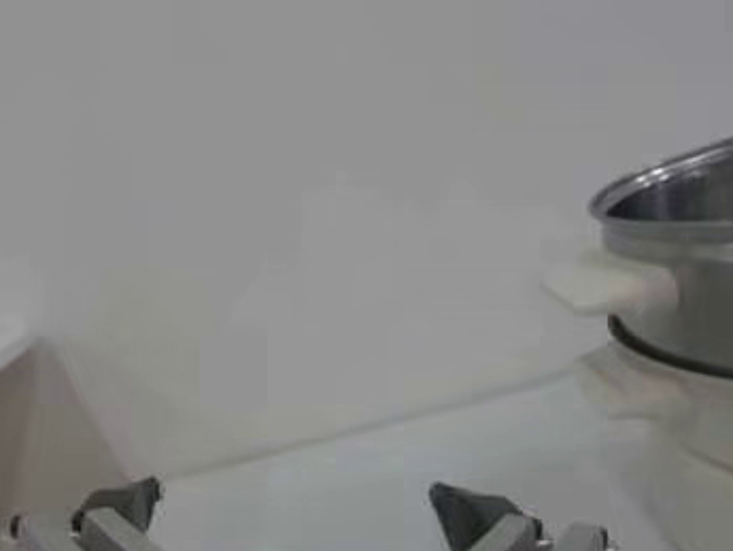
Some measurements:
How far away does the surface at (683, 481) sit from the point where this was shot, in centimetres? Around 40.7cm
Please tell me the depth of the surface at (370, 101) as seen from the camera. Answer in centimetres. Around 69.1cm
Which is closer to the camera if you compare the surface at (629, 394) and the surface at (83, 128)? The surface at (629, 394)
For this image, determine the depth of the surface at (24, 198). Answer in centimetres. Around 68.7cm
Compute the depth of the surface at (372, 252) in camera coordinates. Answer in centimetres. Around 71.6cm
